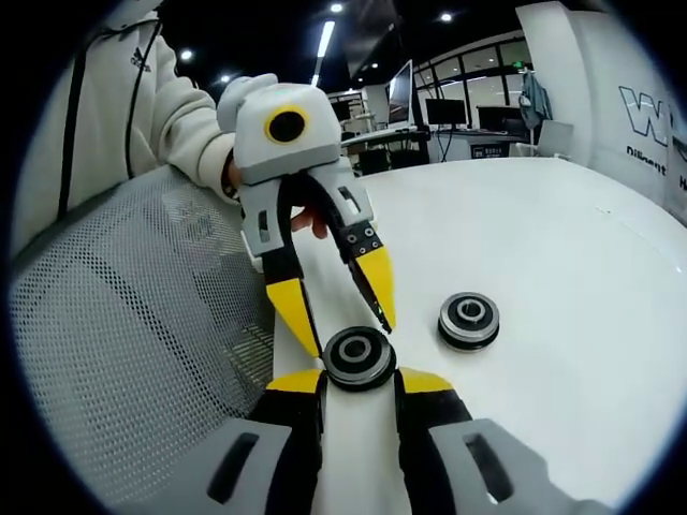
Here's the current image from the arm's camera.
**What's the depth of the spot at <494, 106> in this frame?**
201 cm

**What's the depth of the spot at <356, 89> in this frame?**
399 cm

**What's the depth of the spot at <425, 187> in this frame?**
42 cm

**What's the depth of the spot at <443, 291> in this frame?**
18 cm

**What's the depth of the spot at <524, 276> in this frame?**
17 cm

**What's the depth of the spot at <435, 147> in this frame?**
187 cm

